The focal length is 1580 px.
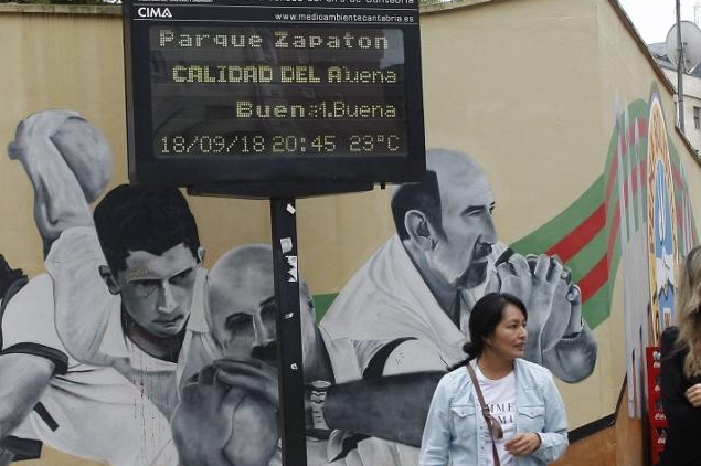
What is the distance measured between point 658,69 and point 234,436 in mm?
8146

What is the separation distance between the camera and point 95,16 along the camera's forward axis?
41.5 ft

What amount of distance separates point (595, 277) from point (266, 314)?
2.92 m

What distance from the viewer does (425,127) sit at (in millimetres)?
12972

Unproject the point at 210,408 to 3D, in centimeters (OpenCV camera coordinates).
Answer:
(-112, 140, 1255)

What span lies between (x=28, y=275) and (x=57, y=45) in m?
1.85

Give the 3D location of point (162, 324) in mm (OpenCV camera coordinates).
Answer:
(-1492, 724, 12493)

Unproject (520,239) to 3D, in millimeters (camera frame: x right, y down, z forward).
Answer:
(1417, 53, 13320)

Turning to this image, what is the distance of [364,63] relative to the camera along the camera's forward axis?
11.3m

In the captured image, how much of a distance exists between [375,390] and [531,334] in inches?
57.9

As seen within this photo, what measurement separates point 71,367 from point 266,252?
1824 mm

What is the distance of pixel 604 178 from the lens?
13.8m

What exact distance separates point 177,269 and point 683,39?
22773 millimetres

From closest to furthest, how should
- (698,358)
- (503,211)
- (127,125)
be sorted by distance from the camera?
(698,358), (127,125), (503,211)

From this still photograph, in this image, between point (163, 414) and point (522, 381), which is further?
point (163, 414)

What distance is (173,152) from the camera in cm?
1084

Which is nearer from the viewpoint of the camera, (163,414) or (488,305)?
(488,305)

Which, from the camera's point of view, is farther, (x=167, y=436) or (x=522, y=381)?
(x=167, y=436)

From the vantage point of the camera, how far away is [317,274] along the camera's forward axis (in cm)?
1300

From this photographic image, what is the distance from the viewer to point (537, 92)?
44.4 feet

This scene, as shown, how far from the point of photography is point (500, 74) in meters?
13.5

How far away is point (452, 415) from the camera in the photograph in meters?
6.14

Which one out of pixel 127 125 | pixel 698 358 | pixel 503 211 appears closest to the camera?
pixel 698 358
